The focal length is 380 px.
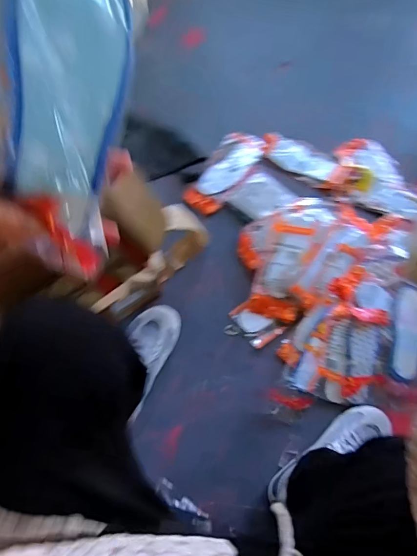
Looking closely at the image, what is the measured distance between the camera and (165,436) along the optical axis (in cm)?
70.5

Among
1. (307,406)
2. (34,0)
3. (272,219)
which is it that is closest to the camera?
(34,0)

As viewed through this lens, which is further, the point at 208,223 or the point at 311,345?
the point at 208,223

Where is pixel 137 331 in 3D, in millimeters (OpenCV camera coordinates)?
(-132, 101, 718)

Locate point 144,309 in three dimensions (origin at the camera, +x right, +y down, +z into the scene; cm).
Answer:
(-12.8, 6.3, 77.2)

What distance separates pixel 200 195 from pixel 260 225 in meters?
0.156

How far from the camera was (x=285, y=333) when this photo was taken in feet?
2.456

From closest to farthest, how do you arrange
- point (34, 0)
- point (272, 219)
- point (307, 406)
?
point (34, 0), point (307, 406), point (272, 219)

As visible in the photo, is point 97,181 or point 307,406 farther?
point 307,406

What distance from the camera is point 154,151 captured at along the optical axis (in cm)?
86.1

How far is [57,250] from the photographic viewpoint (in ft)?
0.805

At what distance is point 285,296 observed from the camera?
75.7 cm

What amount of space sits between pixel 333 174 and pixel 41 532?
2.687 feet

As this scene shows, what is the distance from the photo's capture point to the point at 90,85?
0.223 meters

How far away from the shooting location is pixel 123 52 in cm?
23.1

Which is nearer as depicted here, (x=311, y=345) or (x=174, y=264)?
(x=311, y=345)

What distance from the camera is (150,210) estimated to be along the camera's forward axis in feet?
1.927

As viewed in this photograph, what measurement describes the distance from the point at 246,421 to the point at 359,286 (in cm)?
33.9

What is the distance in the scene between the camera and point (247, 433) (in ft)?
2.345

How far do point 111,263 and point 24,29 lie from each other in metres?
0.607

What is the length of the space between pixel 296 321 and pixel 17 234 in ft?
1.986

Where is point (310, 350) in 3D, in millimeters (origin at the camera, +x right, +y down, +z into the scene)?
(192, 136, 721)

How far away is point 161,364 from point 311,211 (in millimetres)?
433
